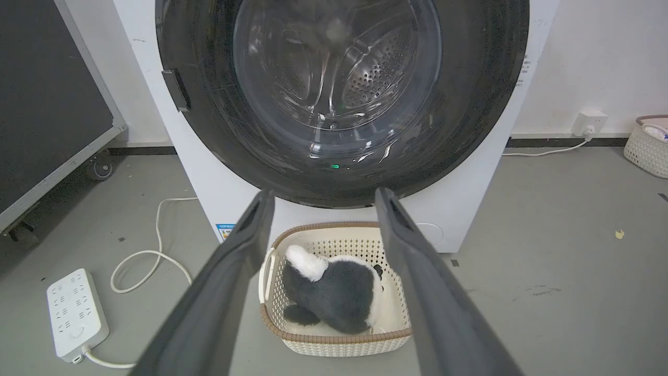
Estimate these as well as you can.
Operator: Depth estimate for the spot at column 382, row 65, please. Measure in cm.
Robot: Its depth is about 41 centimeters.
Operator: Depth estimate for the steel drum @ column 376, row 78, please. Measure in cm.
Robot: Its depth is about 42 centimeters.
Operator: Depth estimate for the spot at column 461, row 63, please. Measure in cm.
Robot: Its depth is about 35 centimeters.
